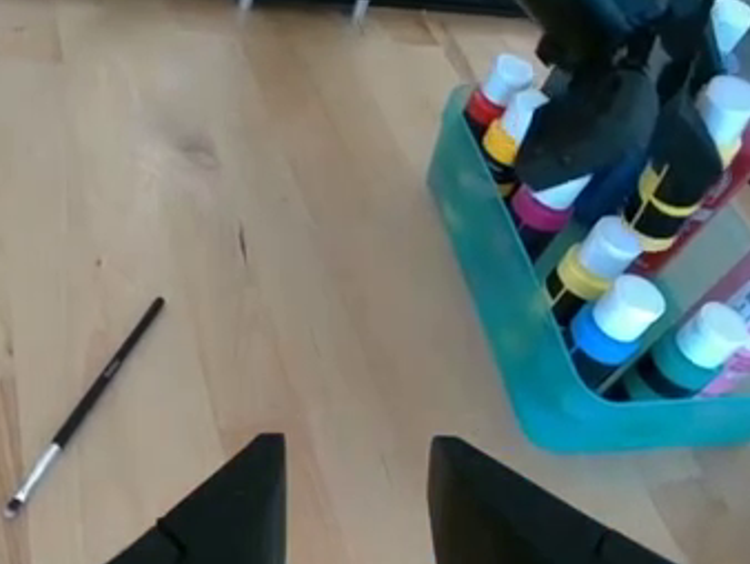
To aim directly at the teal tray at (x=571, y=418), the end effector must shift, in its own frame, down.
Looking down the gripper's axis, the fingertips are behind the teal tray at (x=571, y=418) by 0.245 m.
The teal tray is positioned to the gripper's right.
